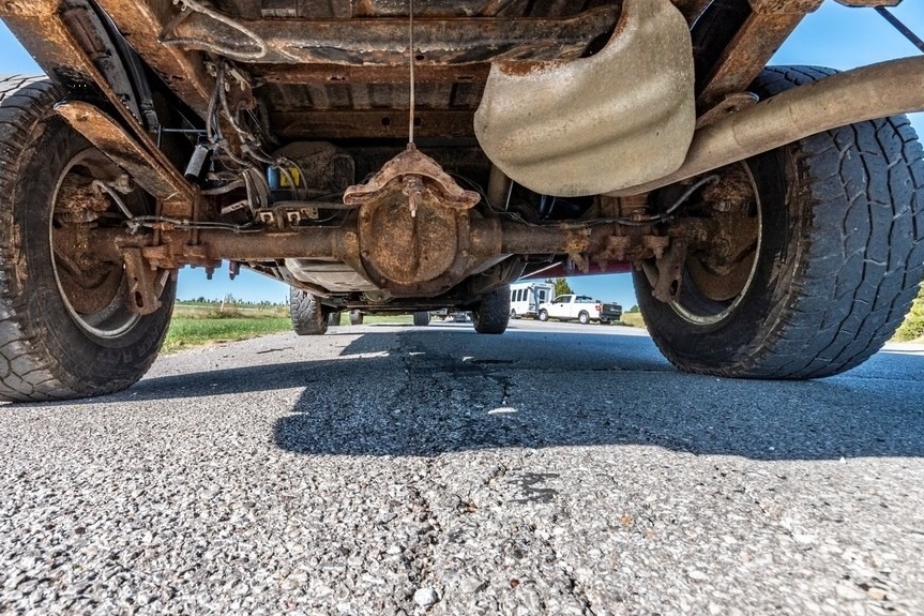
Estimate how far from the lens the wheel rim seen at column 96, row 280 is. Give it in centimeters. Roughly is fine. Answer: 150 centimeters from the camera.
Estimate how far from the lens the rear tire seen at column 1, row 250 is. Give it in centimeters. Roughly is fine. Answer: 115 centimeters from the camera.
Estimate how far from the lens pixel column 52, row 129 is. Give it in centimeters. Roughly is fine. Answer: 126 centimeters from the camera.
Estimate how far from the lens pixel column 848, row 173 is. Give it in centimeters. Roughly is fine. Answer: 123 centimeters from the camera.
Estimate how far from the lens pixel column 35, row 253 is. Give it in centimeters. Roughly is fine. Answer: 121 centimeters from the camera.
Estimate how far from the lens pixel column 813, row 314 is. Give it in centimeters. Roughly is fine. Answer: 125 centimeters from the camera.
